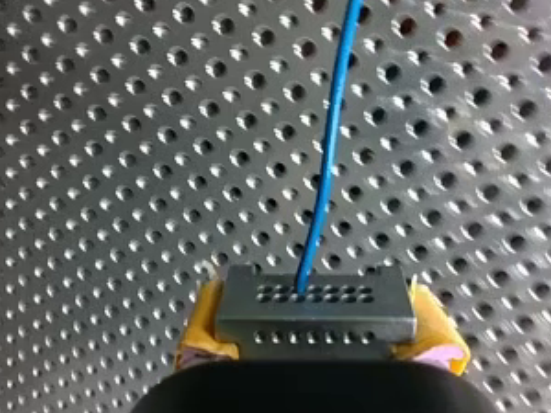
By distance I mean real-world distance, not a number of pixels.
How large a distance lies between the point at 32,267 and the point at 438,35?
0.271 meters

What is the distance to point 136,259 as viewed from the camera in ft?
1.067

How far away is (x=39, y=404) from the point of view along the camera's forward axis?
39.6 centimetres

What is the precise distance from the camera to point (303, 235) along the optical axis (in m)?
0.288

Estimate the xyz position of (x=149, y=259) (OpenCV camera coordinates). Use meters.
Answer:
(-0.072, 0.031, 0.323)

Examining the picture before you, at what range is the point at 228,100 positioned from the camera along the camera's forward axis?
0.274 metres

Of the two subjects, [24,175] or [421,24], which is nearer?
[421,24]

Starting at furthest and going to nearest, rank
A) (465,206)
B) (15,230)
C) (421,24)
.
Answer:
(15,230)
(465,206)
(421,24)

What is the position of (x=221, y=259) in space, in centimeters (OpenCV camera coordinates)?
(-3.0, 3.0, 31.0)

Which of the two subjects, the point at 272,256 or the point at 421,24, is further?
the point at 272,256

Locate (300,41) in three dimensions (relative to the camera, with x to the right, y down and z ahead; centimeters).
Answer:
(1.1, -7.5, 25.4)

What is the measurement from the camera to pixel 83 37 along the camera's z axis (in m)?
0.284

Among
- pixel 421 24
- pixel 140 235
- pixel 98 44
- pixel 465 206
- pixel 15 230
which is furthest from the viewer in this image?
pixel 15 230

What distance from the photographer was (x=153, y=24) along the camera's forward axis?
27.2cm

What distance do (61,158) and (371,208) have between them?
173 millimetres

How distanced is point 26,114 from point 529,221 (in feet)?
0.871

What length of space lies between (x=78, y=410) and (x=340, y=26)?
0.308m

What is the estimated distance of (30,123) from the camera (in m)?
0.317

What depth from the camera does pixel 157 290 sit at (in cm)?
32.9

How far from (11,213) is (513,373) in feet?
0.977

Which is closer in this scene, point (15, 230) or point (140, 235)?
point (140, 235)

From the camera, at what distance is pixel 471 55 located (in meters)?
0.234

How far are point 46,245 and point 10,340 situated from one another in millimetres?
87
